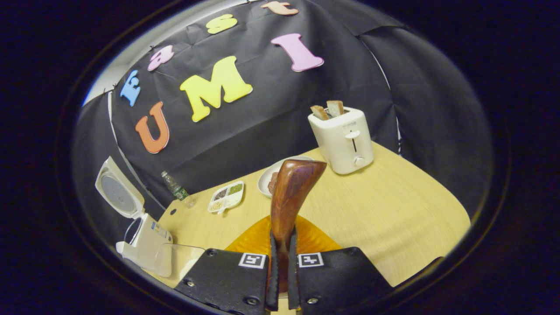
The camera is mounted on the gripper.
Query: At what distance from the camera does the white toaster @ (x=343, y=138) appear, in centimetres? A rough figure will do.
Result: ~31 cm.
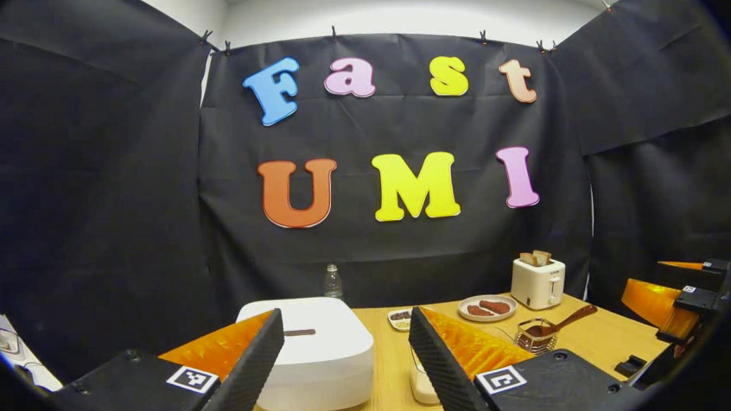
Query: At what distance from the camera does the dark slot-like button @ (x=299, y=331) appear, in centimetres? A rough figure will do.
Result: ~39 cm.
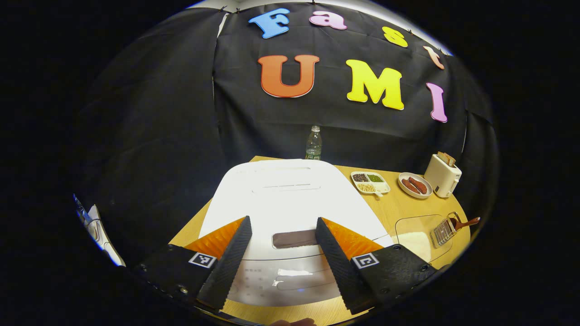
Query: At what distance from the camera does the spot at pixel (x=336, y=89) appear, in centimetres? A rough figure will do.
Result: ~58 cm.
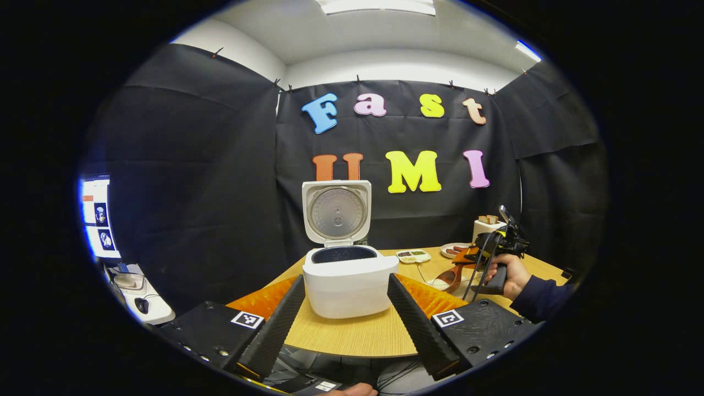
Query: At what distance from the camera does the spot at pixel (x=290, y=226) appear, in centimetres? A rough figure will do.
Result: ~104 cm.
